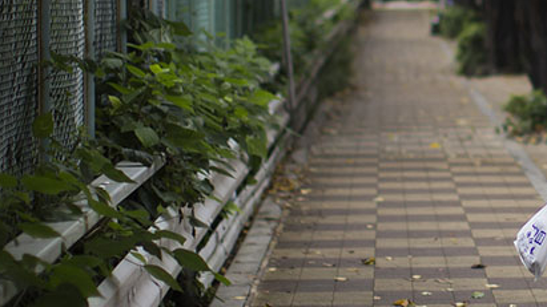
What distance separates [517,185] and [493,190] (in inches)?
17.7

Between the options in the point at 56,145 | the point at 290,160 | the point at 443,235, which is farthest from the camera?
the point at 290,160

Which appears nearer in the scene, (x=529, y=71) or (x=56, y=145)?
(x=56, y=145)

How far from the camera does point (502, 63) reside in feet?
86.5

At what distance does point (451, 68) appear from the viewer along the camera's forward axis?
1127 inches

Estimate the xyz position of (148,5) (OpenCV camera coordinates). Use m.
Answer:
(-0.73, -0.86, 8.01)

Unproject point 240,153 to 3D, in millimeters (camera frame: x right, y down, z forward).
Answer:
(-208, 0, 8608)

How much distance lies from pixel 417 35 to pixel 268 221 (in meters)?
31.9

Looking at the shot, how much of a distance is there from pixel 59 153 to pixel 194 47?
14.7 feet

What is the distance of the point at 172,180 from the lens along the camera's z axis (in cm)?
646

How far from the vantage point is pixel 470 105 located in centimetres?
2067

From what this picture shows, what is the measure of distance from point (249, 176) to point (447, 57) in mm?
22633

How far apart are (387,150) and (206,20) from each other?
430 centimetres

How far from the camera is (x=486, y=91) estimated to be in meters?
23.2

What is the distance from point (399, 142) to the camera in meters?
16.0

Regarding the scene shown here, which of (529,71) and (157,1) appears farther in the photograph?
(529,71)

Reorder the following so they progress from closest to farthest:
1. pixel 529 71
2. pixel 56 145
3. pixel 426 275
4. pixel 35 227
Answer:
pixel 35 227 < pixel 56 145 < pixel 426 275 < pixel 529 71

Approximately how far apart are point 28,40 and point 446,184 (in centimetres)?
768

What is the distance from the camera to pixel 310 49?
1952 centimetres

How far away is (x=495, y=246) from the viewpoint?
9.09 m

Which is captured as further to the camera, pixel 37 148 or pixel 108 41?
pixel 108 41

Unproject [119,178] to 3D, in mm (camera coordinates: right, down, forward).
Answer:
(-535, 88, 4777)

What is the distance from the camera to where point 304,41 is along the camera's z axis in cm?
1889
